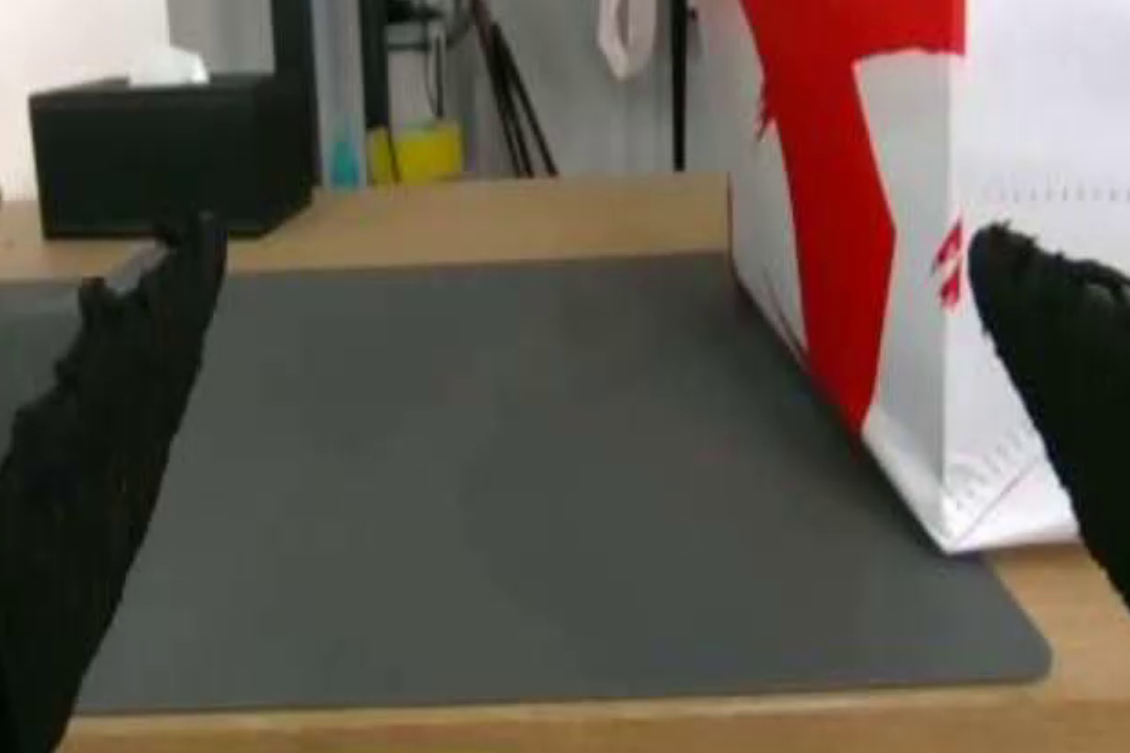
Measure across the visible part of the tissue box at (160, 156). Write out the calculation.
True size: about 22.6 cm
Edge pixels: (35, 157), (314, 155)
Size in pixels = sqrt((314 - 35)^2 + (157 - 155)^2) = 279 px
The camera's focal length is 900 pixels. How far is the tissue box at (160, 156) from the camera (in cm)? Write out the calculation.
Depth = focal length * true size / size in pixels = 900 * 22.6 / 279 = 72.9 cm
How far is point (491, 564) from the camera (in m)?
0.318
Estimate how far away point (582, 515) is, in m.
0.344
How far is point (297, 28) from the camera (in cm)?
96.7
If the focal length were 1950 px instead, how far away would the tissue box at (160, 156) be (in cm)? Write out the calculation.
Depth = focal length * true size / size in pixels = 1950 * 22.6 / 279 = 158.0 cm
